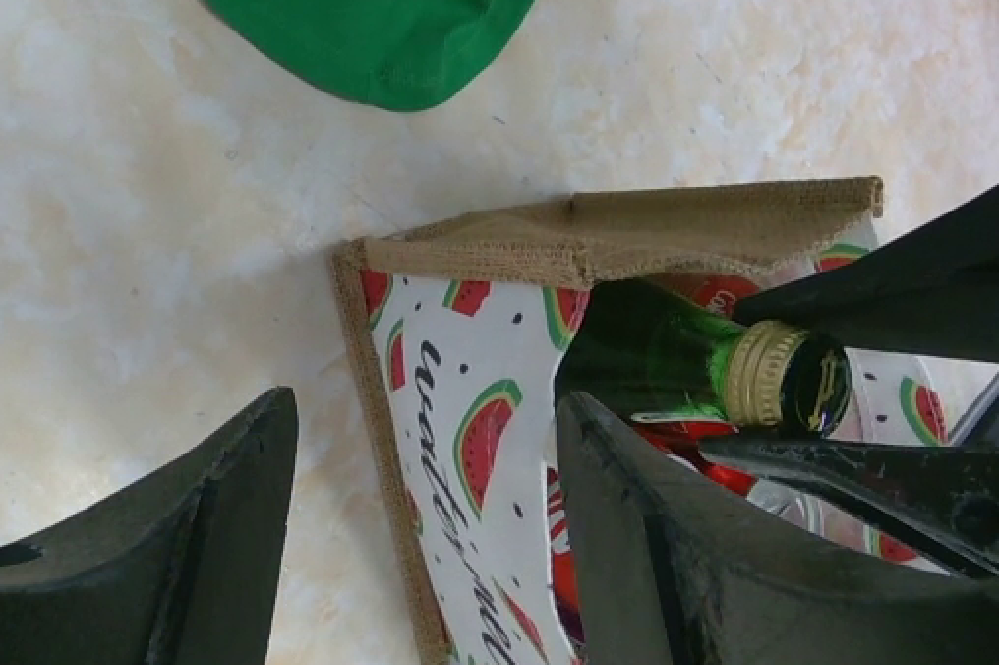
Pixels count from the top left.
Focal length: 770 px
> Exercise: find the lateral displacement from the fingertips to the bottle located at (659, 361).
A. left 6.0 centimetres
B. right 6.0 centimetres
B.
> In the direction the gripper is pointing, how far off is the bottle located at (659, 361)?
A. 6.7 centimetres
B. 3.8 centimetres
B.
